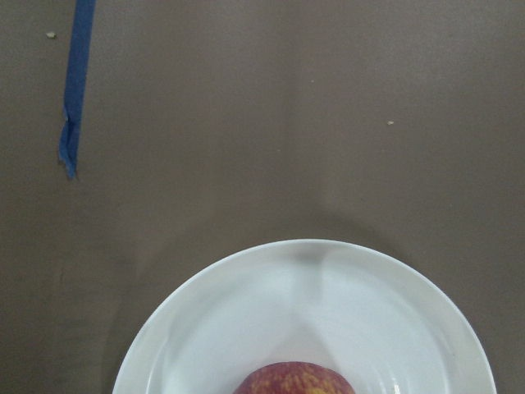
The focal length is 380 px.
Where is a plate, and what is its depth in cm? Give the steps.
Position in the image: (205, 328)
Opposite edges: (150, 316), (463, 316)
Size in pixels = 463 − 150 = 313 px
Physical size ≈ 14.5 cm
Depth = focal length × physical size ÷ size in pixels = 380 × 14.5 ÷ 313 = 17.6 cm
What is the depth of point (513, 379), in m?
0.199
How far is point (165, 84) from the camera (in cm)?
19.2
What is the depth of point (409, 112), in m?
0.196
